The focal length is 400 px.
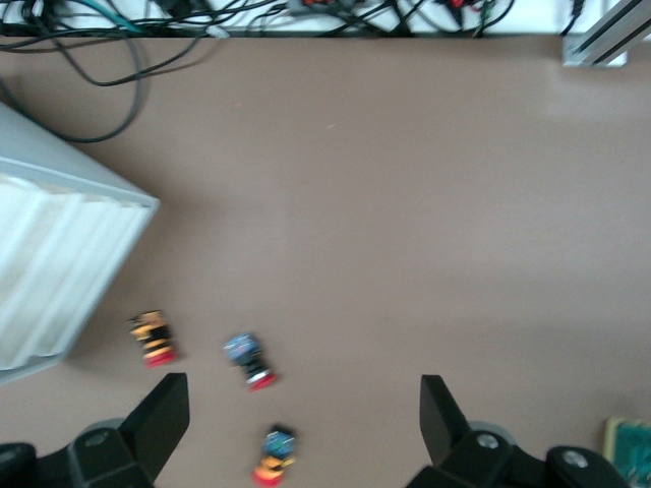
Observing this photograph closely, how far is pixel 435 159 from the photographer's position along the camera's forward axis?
0.56 metres

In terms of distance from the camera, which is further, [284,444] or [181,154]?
[181,154]

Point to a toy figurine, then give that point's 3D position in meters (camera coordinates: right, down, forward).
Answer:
[246,358], at (-0.113, 0.152, 0.544)

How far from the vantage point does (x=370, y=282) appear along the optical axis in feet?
1.83

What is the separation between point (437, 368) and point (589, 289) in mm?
237

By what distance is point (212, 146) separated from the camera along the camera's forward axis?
570 mm

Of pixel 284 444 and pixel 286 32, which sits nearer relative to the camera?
pixel 284 444

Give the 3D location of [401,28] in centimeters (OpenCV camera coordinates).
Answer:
(10.4, -31.4, 55.9)

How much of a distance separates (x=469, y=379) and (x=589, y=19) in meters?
0.53

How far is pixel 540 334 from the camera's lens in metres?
0.55

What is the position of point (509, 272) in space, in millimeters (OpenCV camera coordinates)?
(252, 34, 548)

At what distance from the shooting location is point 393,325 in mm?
555

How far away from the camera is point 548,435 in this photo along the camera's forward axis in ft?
1.78

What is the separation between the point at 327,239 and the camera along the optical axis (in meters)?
0.56

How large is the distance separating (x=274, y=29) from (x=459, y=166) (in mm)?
333

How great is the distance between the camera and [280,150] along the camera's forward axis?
0.57 meters

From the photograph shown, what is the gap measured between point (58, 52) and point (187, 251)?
0.36 metres
